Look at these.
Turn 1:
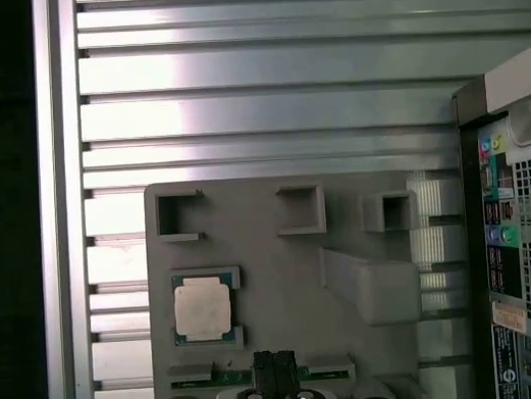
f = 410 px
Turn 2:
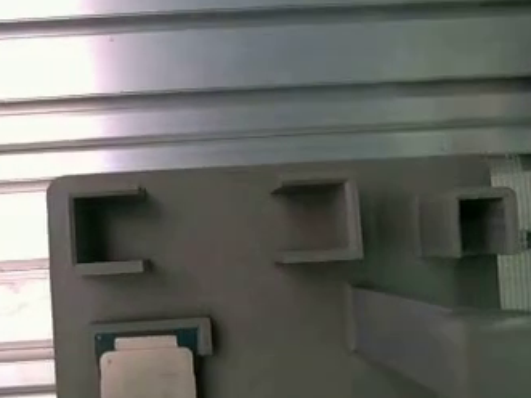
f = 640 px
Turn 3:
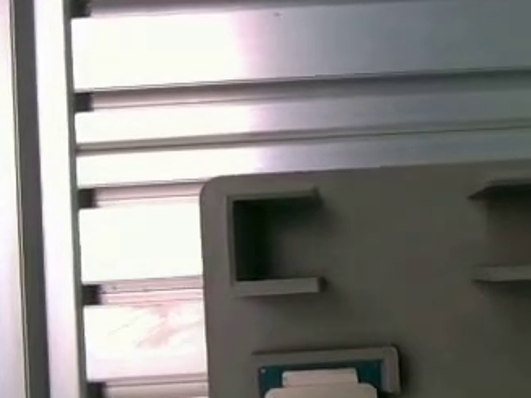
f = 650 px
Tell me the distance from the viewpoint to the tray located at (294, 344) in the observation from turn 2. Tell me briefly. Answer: Around 308 mm.
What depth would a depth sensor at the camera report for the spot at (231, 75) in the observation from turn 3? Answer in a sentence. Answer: It's 275 mm away.
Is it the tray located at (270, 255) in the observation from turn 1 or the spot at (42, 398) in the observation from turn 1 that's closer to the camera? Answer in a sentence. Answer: The closer one is the tray located at (270, 255) in the observation from turn 1.
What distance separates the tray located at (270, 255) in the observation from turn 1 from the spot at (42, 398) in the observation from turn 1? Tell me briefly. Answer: About 1146 mm apart.
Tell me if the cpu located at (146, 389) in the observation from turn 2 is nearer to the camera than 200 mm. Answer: no
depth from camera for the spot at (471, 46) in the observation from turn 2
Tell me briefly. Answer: Somewhere near 336 mm.
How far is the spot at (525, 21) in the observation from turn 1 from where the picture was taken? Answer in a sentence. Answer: The spot at (525, 21) in the observation from turn 1 sits about 361 mm away.
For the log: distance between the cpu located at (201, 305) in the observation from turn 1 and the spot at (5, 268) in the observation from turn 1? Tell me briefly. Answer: roughly 1085 mm
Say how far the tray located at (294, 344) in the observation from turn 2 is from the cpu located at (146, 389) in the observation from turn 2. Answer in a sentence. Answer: They're about 74 mm apart.
